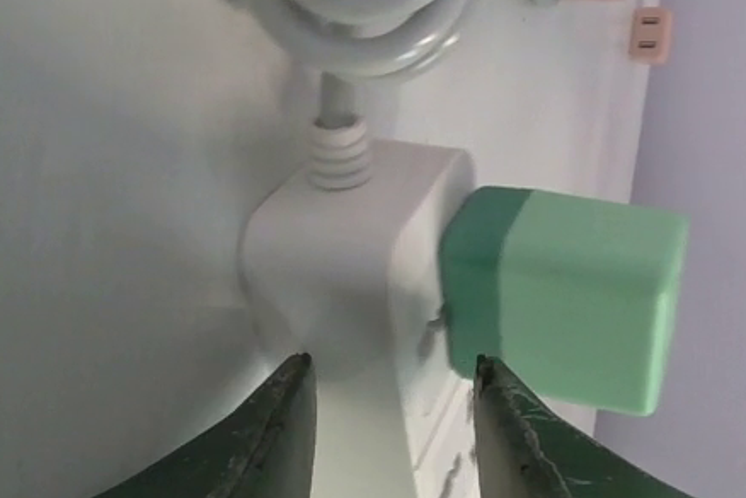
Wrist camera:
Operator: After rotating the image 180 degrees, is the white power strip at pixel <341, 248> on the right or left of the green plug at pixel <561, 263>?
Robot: right
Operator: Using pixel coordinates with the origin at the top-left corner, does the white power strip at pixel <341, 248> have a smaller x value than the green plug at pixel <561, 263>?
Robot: yes
